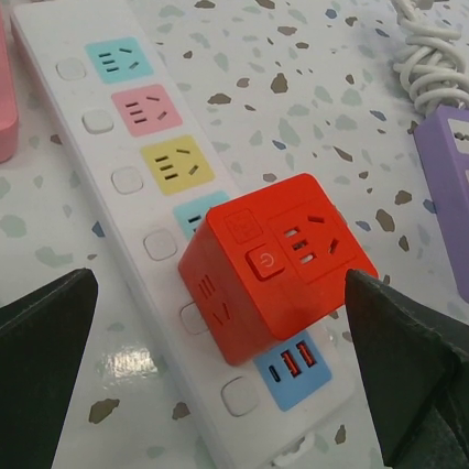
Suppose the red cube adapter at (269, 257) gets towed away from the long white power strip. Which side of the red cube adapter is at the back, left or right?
left
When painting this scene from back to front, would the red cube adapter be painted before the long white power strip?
no
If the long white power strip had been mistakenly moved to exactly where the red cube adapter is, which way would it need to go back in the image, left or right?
left
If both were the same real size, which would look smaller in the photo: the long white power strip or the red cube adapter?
the long white power strip
